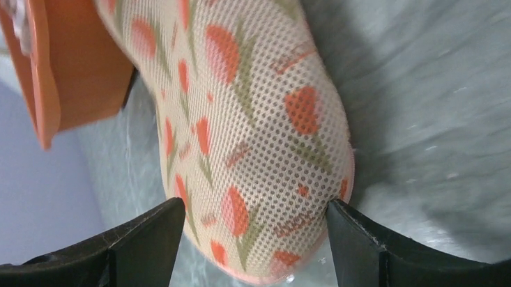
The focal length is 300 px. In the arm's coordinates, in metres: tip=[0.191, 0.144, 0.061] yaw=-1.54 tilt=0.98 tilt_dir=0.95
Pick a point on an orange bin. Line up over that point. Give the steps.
Orange bin: at (75, 70)
Spot straight below the gripper: (257, 202)
Error right in the image: about -0.256 m
Error up in the image: about 0.058 m
Image right, in the arm's axes = (cos(yaw), sin(yaw)) = (cos(-1.54), sin(-1.54)) = (0.031, -1.000)
Image up, in the arm's axes = (-sin(yaw), cos(yaw)) = (1.000, 0.031)
Move = error right * image right + error up * image up = -0.256 * (0.031, -1.000) + 0.058 * (1.000, 0.031) = (0.050, 0.258) m
New position = tip + move = (0.191, 0.144) + (0.050, 0.258) = (0.241, 0.402) m
Length of the move = sqrt(0.050^2 + 0.258^2) = 0.263 m
Already lined up (within 0.02 m)? 0.263 >= 0.02, so no
